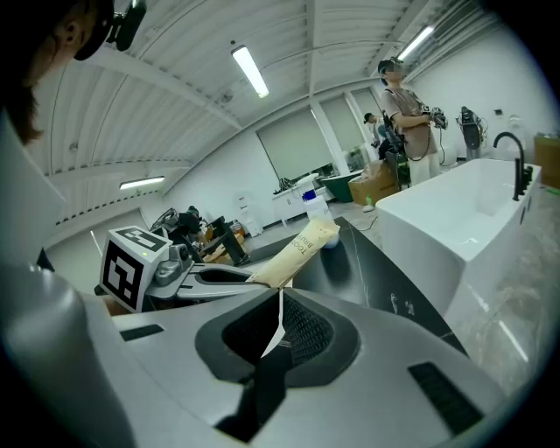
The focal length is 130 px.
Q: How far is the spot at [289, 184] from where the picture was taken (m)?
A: 2.92
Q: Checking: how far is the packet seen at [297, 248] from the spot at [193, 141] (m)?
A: 3.77
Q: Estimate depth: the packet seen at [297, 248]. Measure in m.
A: 0.17
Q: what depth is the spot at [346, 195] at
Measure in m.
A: 2.70
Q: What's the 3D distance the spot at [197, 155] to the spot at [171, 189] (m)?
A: 1.68
